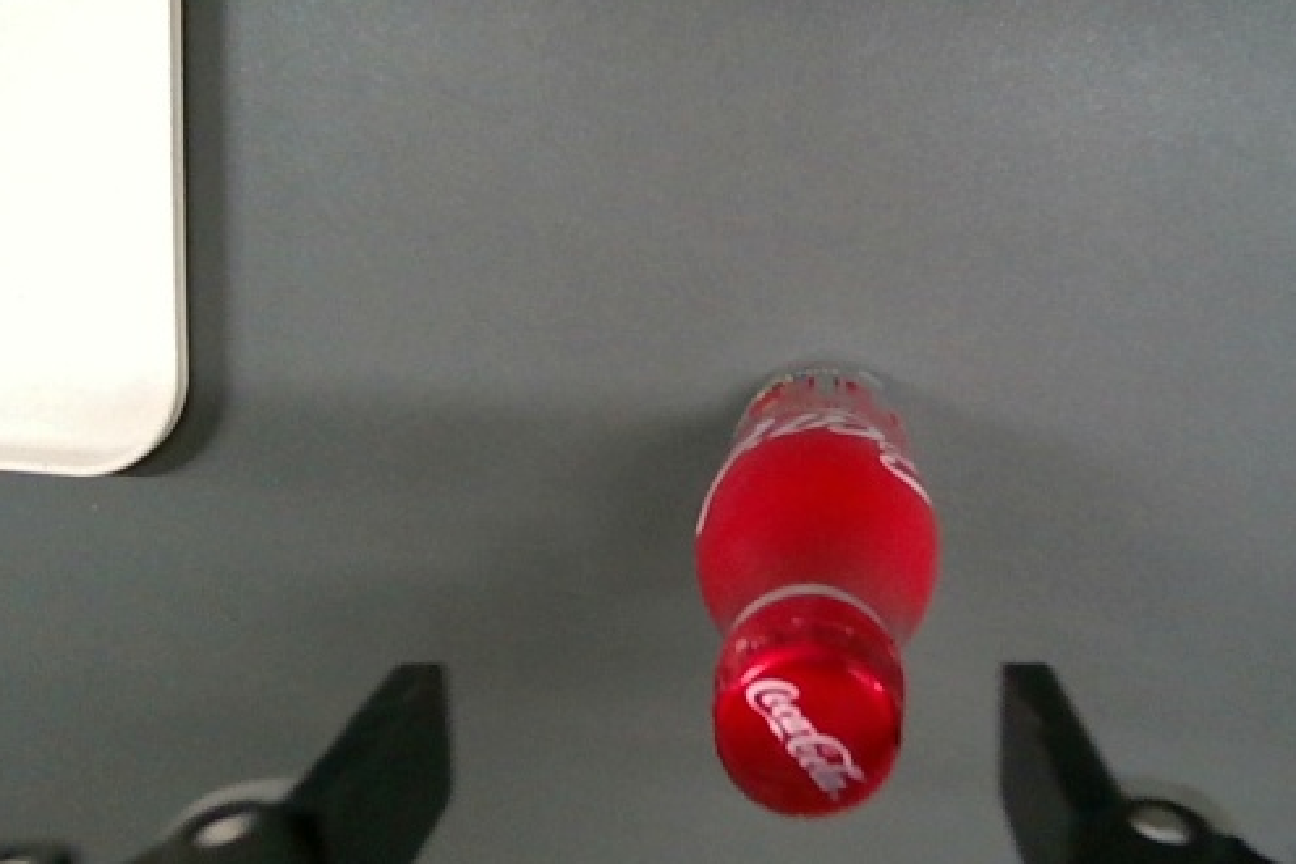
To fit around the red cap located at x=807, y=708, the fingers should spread 0.027 meters.
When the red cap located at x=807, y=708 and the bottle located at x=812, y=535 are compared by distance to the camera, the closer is the red cap.
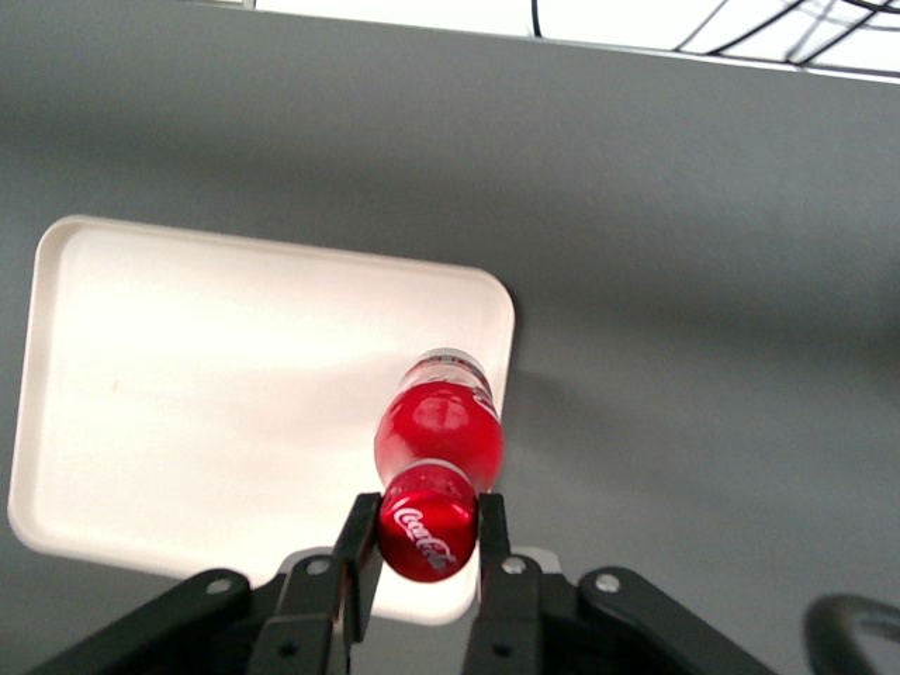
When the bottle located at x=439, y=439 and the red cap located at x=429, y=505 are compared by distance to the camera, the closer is the red cap.
